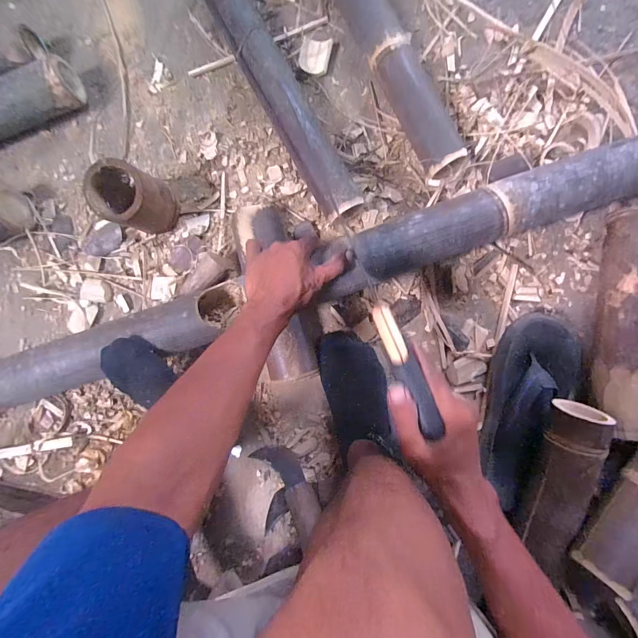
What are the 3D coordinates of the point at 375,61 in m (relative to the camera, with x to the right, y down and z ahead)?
(0.086, -0.391, 0.517)

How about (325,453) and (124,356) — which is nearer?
(124,356)

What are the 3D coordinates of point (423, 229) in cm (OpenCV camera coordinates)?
(14.1, -12.0, 45.8)

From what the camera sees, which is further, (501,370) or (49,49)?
(49,49)

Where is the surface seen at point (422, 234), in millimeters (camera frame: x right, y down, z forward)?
(139, -113, 457)

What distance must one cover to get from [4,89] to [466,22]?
0.740 meters

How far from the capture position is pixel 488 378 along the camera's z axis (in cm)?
53.3

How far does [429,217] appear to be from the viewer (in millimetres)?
461

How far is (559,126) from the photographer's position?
541 millimetres

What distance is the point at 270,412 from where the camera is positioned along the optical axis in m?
0.573

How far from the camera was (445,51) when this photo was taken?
0.550 metres

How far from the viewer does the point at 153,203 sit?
501 mm

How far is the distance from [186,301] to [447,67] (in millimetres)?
554

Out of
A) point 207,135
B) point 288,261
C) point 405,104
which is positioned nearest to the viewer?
point 288,261

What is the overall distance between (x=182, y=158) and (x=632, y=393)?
2.507 feet

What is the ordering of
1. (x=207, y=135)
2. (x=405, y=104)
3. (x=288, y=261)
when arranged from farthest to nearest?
(x=207, y=135) > (x=405, y=104) > (x=288, y=261)

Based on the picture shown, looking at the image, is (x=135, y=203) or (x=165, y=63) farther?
(x=165, y=63)

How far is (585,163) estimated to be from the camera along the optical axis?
44.8cm

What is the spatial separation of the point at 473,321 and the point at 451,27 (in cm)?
48.0

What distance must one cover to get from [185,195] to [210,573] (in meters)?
0.644

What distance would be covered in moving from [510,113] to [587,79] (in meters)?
0.118

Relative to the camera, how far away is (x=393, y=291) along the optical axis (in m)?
0.556

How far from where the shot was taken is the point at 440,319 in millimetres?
535
